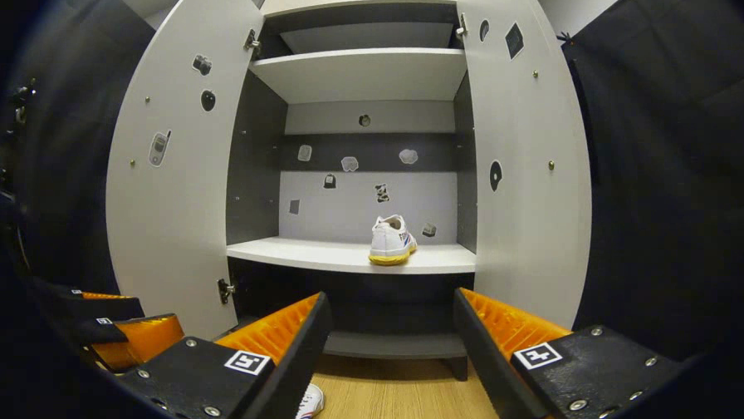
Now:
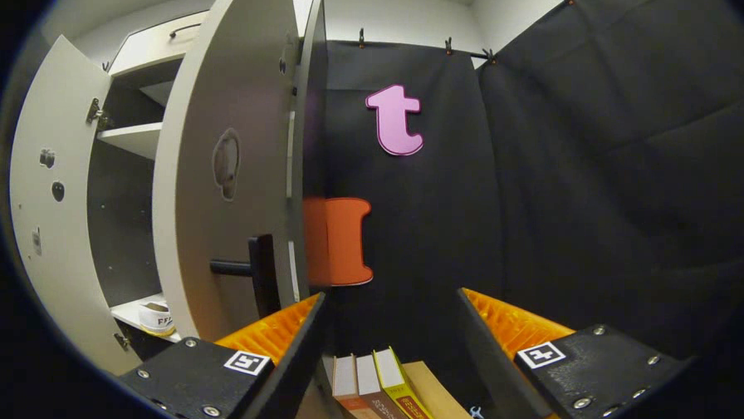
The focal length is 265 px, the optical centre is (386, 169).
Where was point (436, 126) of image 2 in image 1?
hidden
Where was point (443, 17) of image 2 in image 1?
hidden
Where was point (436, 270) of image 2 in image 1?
hidden
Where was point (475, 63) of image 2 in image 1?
[558, 44]
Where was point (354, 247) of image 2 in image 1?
hidden
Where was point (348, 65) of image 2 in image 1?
hidden
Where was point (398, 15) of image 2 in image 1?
hidden
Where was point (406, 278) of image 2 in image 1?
hidden
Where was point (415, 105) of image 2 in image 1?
hidden
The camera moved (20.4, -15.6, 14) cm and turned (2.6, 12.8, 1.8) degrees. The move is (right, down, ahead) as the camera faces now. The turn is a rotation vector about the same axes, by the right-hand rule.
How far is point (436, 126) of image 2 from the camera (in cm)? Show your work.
Same point in image 1: hidden, so can't triangulate
Depth by eye ≈ 85.5 cm
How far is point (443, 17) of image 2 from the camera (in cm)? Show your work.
Same point in image 1: hidden, so can't triangulate
Depth by eye ≈ 150.0 cm
